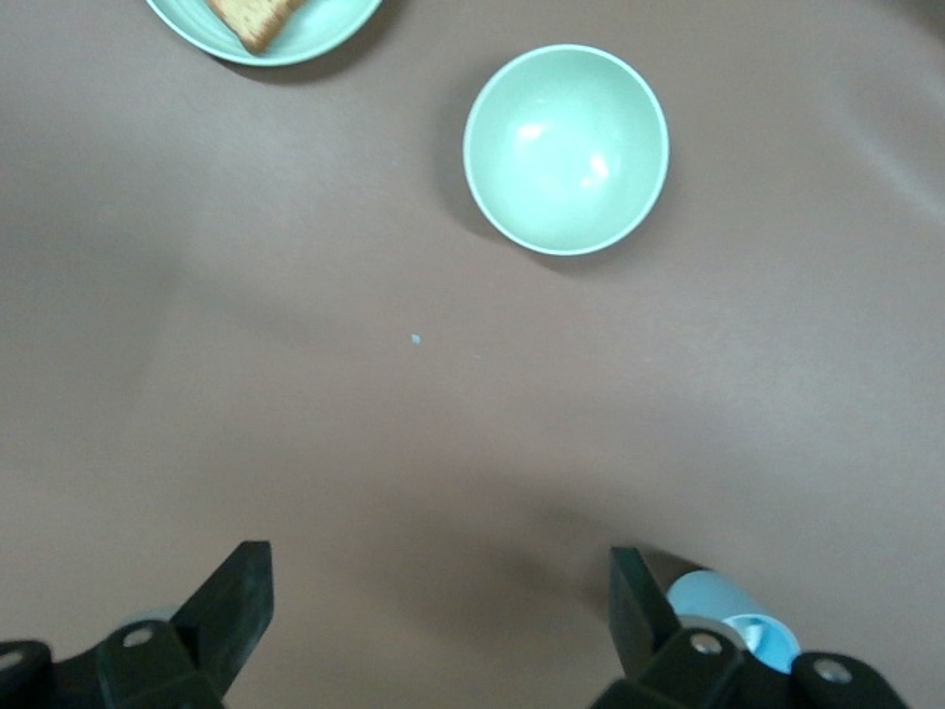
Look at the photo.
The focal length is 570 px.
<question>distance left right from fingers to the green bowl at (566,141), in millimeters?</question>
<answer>right 74 mm</answer>
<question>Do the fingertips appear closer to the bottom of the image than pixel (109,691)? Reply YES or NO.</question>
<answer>NO</answer>
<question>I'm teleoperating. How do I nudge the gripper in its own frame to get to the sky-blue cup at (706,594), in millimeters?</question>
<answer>right 185 mm, down 140 mm, forward 260 mm</answer>
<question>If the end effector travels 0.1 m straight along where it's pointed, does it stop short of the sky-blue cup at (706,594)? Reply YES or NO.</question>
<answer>YES</answer>
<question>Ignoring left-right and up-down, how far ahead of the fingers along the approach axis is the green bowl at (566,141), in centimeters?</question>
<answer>26.8 cm</answer>
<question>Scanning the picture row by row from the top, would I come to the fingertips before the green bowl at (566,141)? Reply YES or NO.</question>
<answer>NO</answer>
